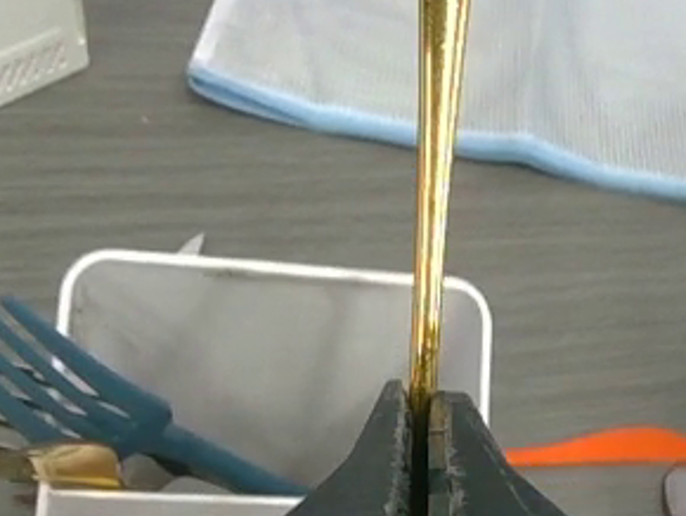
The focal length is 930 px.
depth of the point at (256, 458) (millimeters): 286
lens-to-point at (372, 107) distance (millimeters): 441
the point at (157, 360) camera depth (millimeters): 243
